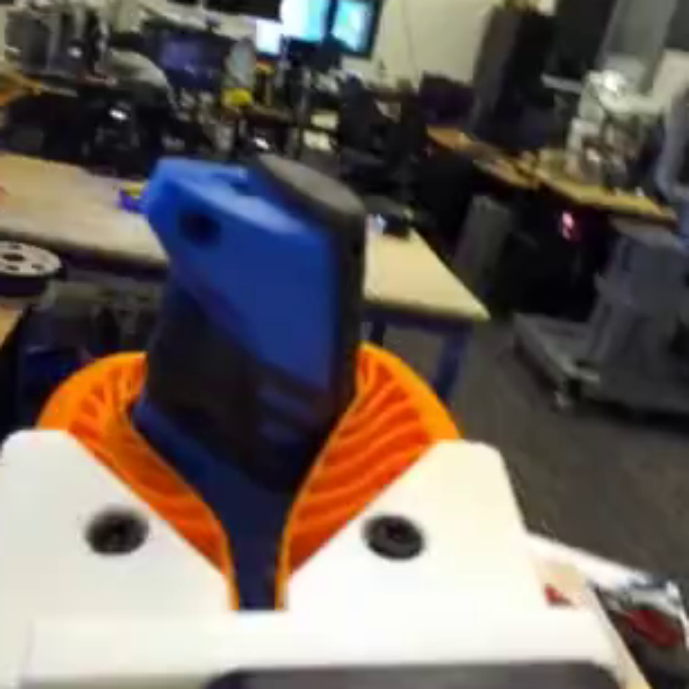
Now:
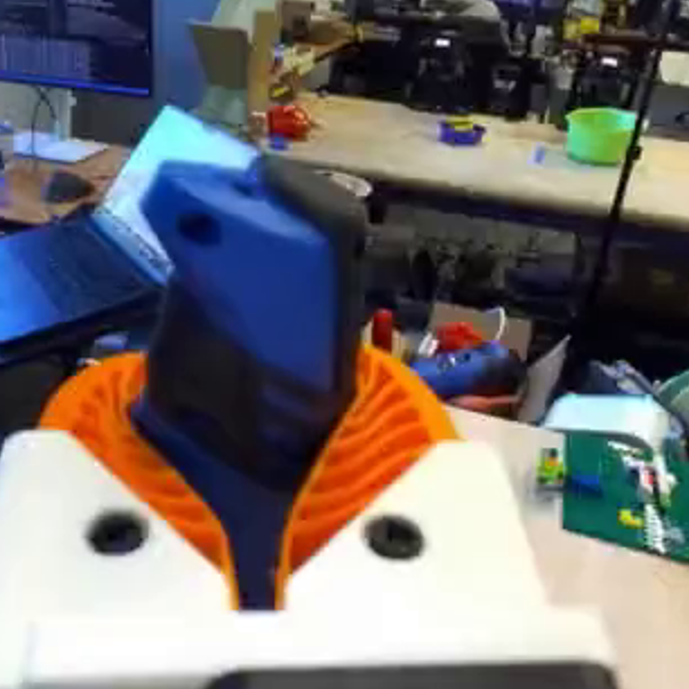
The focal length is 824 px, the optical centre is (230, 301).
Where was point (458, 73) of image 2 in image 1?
[133, 144]
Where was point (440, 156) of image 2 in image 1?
[121, 223]
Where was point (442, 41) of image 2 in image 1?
[117, 113]
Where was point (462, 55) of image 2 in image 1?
[137, 127]
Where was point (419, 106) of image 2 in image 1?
[97, 170]
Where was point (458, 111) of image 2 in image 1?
[133, 176]
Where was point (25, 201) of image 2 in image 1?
out of view
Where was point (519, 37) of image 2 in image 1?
[184, 100]
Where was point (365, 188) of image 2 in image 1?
[54, 259]
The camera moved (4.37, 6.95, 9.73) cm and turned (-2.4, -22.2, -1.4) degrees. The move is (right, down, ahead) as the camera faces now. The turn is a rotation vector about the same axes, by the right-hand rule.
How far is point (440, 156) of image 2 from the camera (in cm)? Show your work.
Same point in image 1: (121, 223)
Lens distortion: small
Without the rotation = (121, 223) rotated by (2.4, 22.2, 1.4) degrees = (448, 186)
Parallax in y = 186 - 156 = 30 px
Pixels from centre = 186 - 301 = -115 px
Depth = (focal length * move down - pixels from centre * move ahead) / parallax = (824 * 6.95 - (-115) * 9.73) / 30 = (5726.8 - (-1118.95)) / 30 = 6845.75 / 30 = 228.2 cm
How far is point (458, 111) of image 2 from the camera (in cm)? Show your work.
Same point in image 1: (133, 176)
Lens distortion: small
Without the rotation = (133, 176) rotated by (2.4, 22.2, 1.4) degrees = (463, 137)
Parallax in y = 137 - 111 = 26 px
Pixels from centre = 137 - 301 = -164 px
Depth = (focal length * move down - pixels from centre * move ahead) / parallax = (824 * 6.95 - (-164) * 9.73) / 26 = (5726.8 - (-1595.72)) / 26 = 7322.52 / 26 = 281.6 cm
